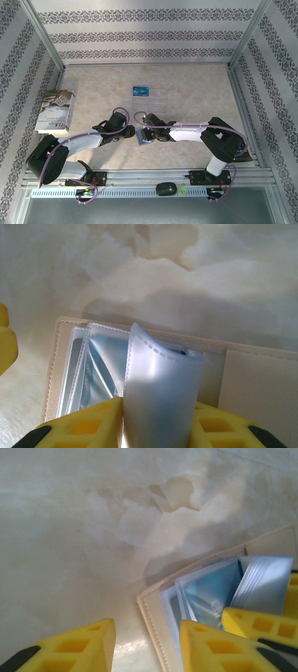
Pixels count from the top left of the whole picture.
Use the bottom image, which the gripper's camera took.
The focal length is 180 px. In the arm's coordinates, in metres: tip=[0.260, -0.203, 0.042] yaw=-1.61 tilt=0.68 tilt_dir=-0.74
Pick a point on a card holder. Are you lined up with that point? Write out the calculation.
Card holder: at (153, 611)
Going straight down, the gripper lands at: (126, 615)
Error right in the picture ~ 0.020 m
Error up in the picture ~ 0.001 m
Picture right, in the arm's axes = (cos(yaw), sin(yaw)) = (cos(-1.61), sin(-1.61)) = (-0.039, -0.999)
Picture up, in the arm's axes = (-sin(yaw), cos(yaw)) = (0.999, -0.039)
Move = error right * picture right + error up * picture up = 0.020 * (-0.039, -0.999) + 0.001 * (0.999, -0.039) = (0.000, -0.020) m
Target = tip + move = (0.260, -0.203) + (0.000, -0.020) = (0.260, -0.223) m
Distance to move = sqrt(0.000**2 + (-0.020)**2) = 0.02000 m
Lined up (within 0.02 m)? 0.02000 >= 0.02, so no
